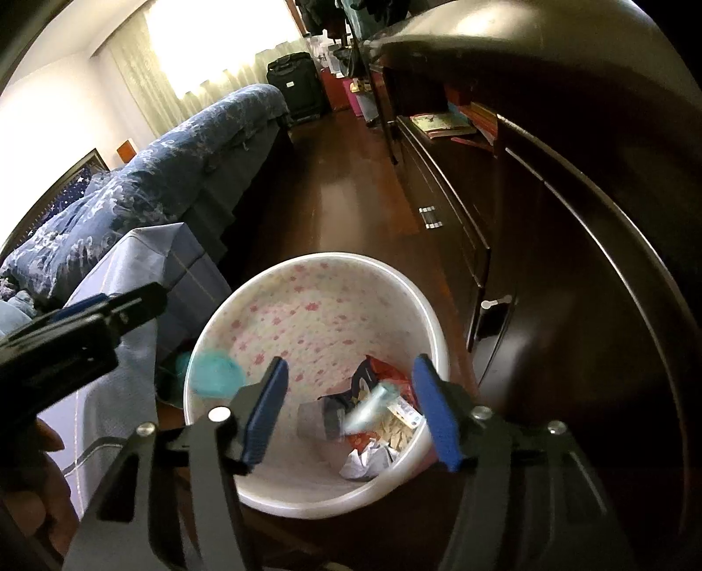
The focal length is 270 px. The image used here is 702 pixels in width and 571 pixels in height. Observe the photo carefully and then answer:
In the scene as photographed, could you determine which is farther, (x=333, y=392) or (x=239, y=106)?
(x=239, y=106)

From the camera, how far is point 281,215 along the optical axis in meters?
1.196

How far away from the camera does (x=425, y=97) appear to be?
0.604 meters

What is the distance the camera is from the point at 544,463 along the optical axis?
52mm

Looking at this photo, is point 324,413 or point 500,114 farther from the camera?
point 324,413

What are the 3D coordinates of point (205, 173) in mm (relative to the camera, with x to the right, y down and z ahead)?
(-497, -400, 755)

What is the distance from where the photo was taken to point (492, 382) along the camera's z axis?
35.9cm

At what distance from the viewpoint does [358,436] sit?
0.349m

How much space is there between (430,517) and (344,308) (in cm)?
42.6

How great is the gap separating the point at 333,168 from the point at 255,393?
1.476m

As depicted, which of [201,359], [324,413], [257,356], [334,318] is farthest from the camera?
[324,413]

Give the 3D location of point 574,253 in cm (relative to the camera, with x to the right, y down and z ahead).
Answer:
(13.0, -2.2, 11.7)

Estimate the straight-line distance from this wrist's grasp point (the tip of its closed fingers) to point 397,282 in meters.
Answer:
0.097

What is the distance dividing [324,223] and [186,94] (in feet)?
9.158

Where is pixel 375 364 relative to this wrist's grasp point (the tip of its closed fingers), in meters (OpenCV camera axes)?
(0.032, 0.066, 0.243)

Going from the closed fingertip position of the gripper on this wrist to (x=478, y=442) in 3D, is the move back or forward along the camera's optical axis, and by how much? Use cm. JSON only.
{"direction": "back", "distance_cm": 6.8}

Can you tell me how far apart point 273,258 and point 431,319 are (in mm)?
910

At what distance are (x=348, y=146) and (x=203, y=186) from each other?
42.59 inches

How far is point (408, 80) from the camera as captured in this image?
56.7cm

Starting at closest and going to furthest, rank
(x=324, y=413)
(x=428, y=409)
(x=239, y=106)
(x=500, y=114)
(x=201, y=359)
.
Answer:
(x=428, y=409), (x=500, y=114), (x=201, y=359), (x=324, y=413), (x=239, y=106)

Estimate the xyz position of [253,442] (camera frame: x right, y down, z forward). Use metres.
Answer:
(-0.029, 0.044, 0.066)

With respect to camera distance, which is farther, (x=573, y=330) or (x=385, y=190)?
(x=385, y=190)

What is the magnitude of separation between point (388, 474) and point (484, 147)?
56.3 cm

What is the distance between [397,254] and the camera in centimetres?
83.8

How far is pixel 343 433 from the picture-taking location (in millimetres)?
364

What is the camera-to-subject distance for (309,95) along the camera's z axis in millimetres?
2030

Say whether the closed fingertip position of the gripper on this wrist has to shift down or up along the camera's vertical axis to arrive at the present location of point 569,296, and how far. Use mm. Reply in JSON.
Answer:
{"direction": "up", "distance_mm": 34}
